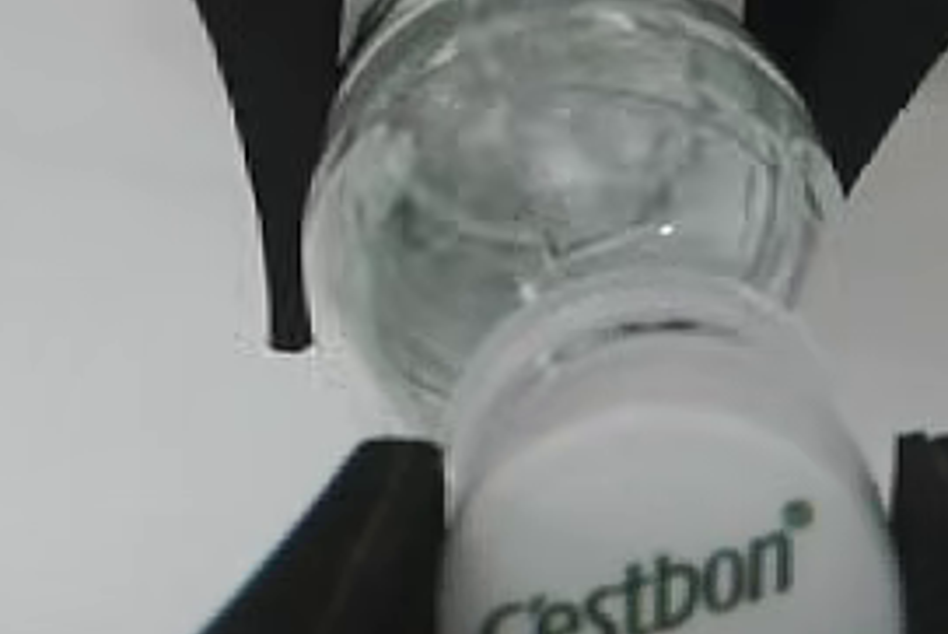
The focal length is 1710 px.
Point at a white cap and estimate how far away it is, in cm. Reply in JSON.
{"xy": [669, 576], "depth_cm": 11.3}
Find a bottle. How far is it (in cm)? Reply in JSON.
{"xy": [578, 190], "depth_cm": 18.2}
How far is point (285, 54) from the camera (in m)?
0.207
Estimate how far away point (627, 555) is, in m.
0.113
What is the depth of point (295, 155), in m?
0.213
